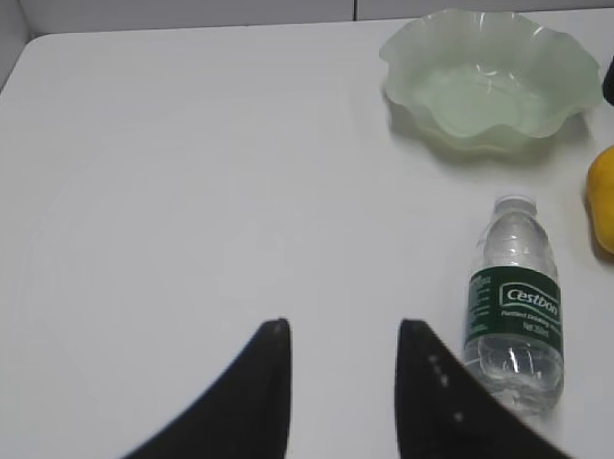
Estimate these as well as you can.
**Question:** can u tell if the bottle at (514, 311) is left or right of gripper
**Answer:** right

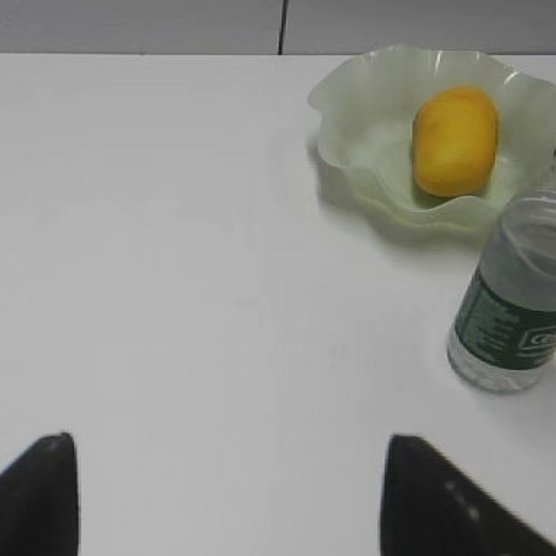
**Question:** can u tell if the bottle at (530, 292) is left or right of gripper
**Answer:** right

